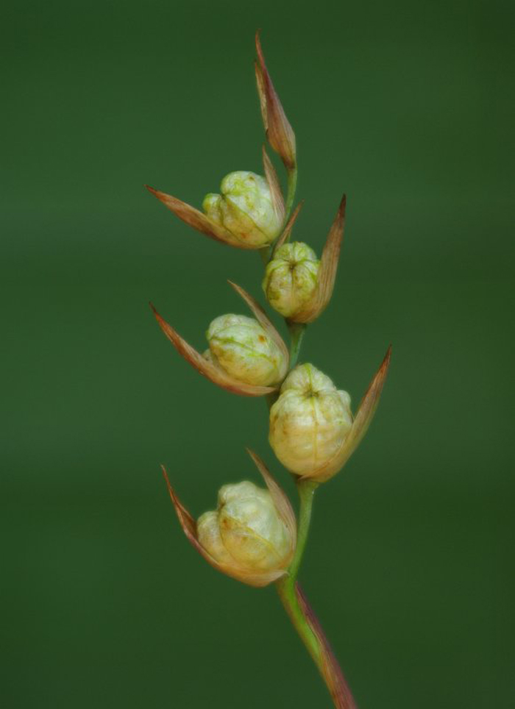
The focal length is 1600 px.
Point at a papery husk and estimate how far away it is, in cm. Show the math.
Location: (356, 426)
Endpoints: (322, 482), (390, 345)
Apparent size = √((390 - 322)² + (482 - 345)²) = 153 px
True size ≈ 1.7 cm
Depth = focal length × true size / apparent size = 1600 × 1.7 / 153 = 17.8 cm
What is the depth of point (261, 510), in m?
0.18
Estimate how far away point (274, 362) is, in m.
0.18
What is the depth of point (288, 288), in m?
0.18
